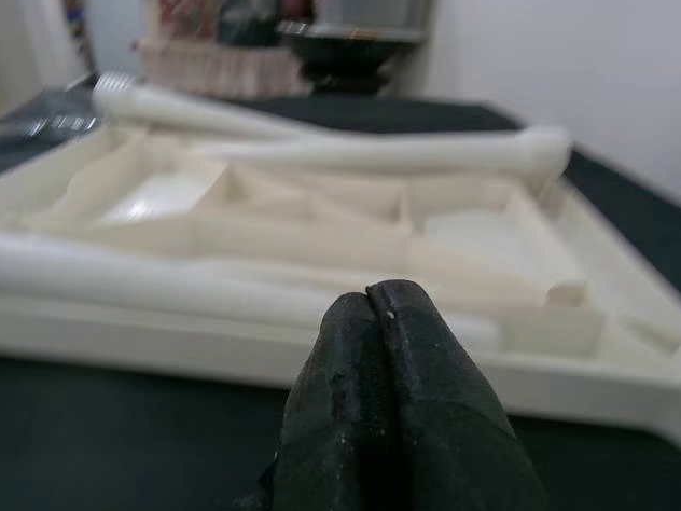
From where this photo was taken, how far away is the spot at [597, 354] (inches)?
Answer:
It's 8.9 in away.
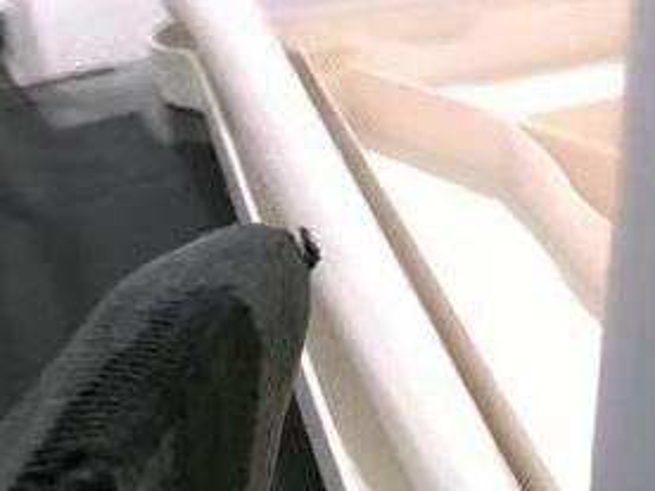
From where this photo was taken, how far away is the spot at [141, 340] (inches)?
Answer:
It's 3.1 in away.
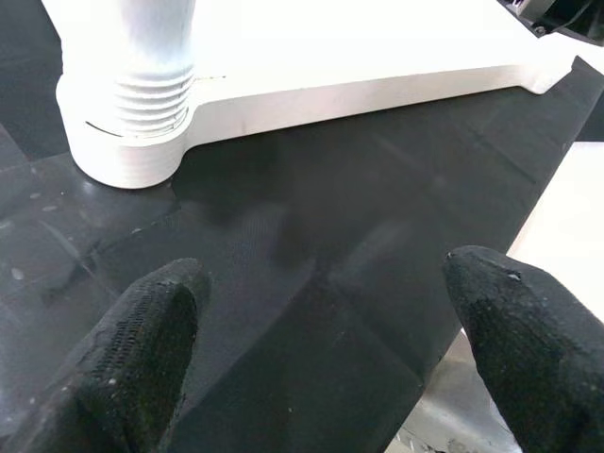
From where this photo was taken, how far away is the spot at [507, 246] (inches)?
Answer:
It's 10.2 in away.
